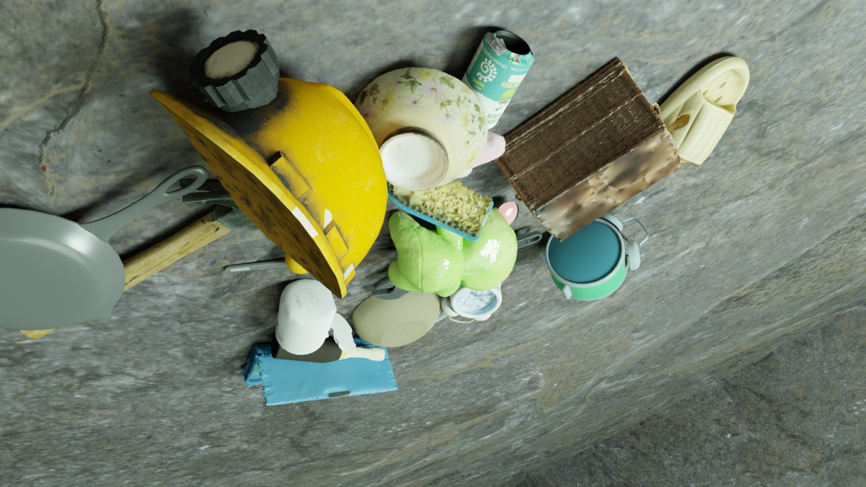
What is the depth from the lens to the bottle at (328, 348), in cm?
99.1
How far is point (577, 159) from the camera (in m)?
0.701
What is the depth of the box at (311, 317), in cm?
90.9
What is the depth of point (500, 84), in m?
0.615
